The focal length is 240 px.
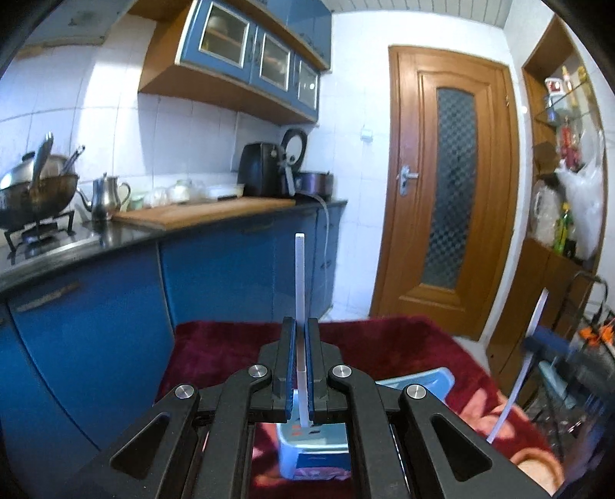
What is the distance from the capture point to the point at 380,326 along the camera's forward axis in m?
0.49

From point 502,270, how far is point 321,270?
1190 millimetres

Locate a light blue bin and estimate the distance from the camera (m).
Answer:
(312, 448), 0.140 m

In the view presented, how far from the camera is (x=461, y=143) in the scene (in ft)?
3.42

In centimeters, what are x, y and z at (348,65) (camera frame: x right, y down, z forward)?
(31.4, -134.2, 117.7)

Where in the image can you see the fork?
(528, 362)

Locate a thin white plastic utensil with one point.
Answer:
(300, 276)

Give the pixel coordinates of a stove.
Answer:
[40, 234]

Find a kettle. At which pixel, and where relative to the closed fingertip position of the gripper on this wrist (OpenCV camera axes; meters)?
(105,195), offset (-0.675, -0.266, 0.449)

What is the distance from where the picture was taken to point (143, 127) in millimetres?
700

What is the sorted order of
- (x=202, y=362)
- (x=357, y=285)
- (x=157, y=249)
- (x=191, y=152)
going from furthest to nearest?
(x=357, y=285) > (x=191, y=152) > (x=157, y=249) > (x=202, y=362)

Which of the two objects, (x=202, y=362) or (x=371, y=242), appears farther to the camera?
(x=371, y=242)

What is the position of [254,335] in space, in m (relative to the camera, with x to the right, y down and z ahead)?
(-0.094, 0.144, 0.450)

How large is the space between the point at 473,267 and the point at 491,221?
1.040 ft

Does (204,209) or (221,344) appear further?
(204,209)

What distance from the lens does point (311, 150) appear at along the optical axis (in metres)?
1.49

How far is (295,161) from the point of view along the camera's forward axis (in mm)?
1449

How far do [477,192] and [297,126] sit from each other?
4.133 ft

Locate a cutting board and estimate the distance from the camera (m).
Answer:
(200, 213), 0.549 m

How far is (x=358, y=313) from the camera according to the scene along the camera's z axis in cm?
167.7

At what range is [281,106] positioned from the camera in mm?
1077

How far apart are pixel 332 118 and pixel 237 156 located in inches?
26.88

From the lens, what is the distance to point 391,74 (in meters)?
1.07
